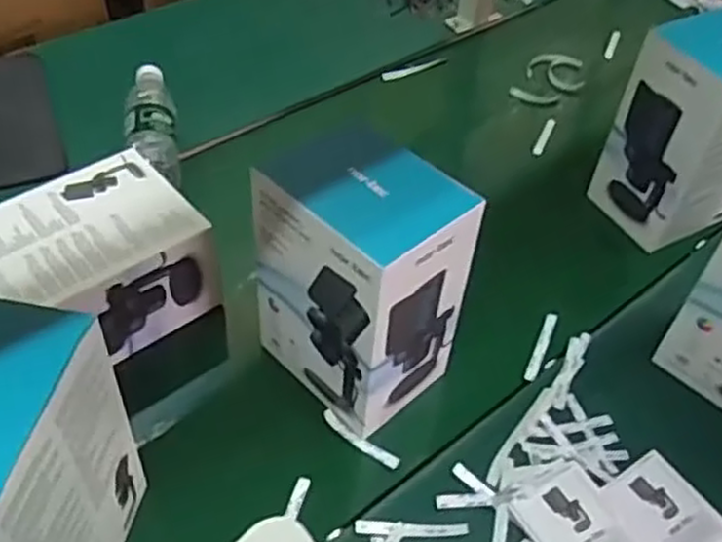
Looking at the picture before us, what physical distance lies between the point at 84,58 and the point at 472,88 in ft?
2.041

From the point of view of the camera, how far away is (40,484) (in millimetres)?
438

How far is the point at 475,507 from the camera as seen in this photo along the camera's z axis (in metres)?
0.646

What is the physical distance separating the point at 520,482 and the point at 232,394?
295 mm

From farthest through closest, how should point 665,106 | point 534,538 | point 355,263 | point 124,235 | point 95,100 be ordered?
point 95,100, point 665,106, point 124,235, point 534,538, point 355,263

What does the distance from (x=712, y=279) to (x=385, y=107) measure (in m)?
0.737

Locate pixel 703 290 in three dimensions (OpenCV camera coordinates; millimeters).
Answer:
(311, 17, 677)

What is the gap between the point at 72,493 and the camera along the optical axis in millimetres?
490

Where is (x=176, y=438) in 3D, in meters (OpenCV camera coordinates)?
(-0.180, 0.164, 0.734)

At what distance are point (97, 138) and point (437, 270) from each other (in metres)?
0.581

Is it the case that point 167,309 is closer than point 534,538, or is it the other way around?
point 534,538

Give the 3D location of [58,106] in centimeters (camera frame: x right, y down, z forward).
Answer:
(-41.6, -22.6, 103.3)

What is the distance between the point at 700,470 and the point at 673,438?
0.037m

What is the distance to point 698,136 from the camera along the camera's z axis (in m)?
0.769

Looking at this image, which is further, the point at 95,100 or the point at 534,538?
the point at 95,100

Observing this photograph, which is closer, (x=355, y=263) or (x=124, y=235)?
(x=355, y=263)

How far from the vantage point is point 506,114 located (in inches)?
48.36

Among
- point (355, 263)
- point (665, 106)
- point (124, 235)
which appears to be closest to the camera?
point (355, 263)

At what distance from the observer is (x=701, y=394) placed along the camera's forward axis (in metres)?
0.734

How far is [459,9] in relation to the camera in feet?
3.941

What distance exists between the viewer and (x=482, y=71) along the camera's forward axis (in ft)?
4.141

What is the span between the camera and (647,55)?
0.788 m

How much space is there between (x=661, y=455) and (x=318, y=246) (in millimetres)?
382
